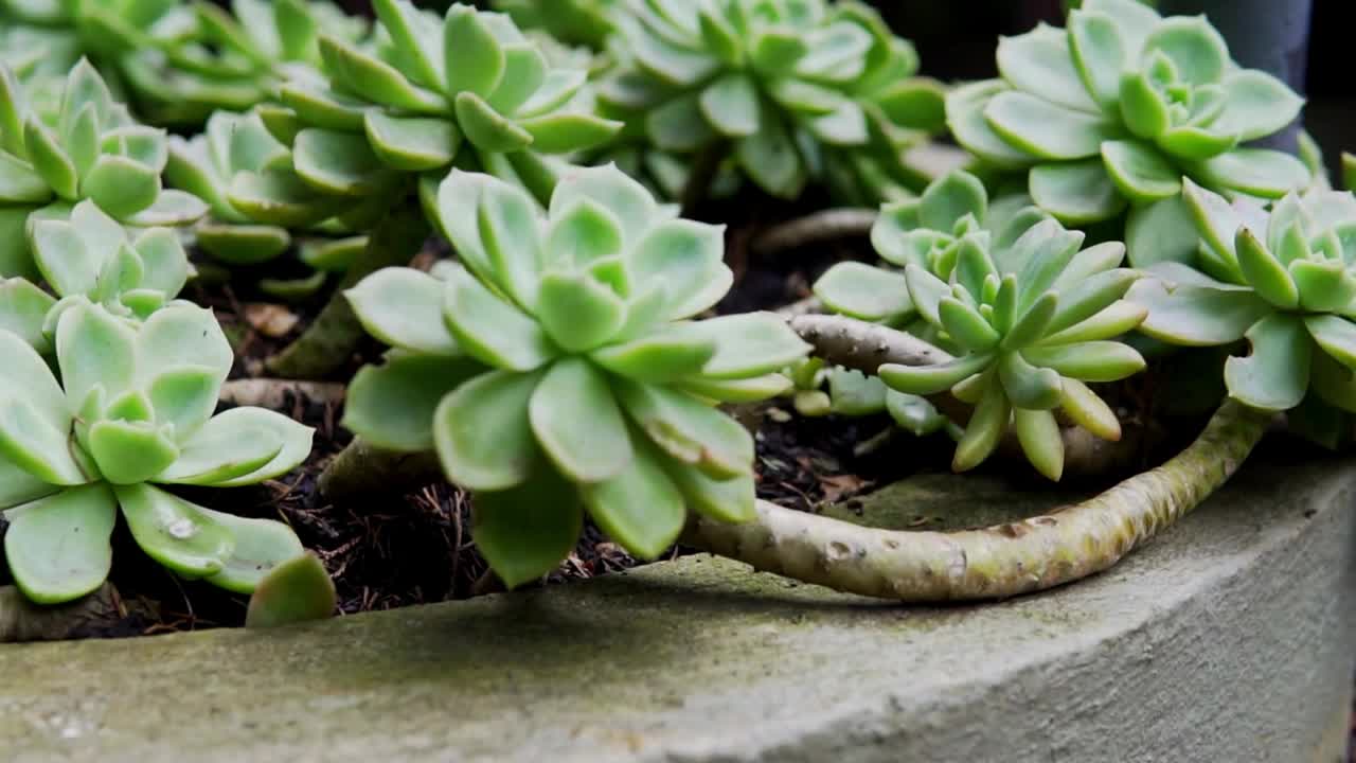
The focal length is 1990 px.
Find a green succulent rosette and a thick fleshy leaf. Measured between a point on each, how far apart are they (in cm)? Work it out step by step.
Green succulent rosette: at (568, 367), depth ~ 52.8 cm
Thick fleshy leaf: at (403, 398), depth ~ 53.3 cm
Difference in the image plane ~ 4.5 cm
Depth difference = 53.3 - 52.8 = 0.5 cm
Distance = sqrt(difference in the image plane**2 + depth difference**2) = sqrt(4.5**2 + 0.5**2) = 4.5 cm
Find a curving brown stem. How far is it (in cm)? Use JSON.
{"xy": [1000, 544], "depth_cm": 58.5}
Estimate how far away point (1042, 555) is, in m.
0.586
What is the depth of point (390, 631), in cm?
55.6
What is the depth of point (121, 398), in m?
0.565
